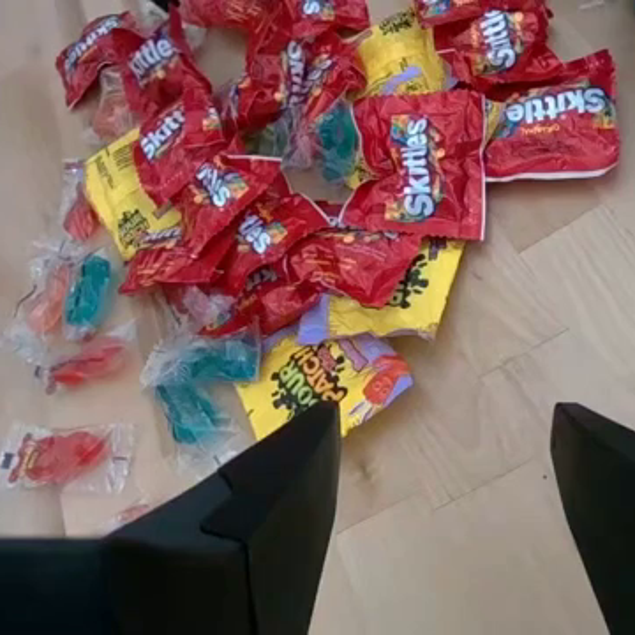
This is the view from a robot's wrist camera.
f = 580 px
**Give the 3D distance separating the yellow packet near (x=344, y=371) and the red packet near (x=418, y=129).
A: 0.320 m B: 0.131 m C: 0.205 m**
B: 0.131 m

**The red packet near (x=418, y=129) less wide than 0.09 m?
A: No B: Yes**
B: Yes

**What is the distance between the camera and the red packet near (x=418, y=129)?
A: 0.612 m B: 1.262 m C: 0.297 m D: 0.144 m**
C: 0.297 m

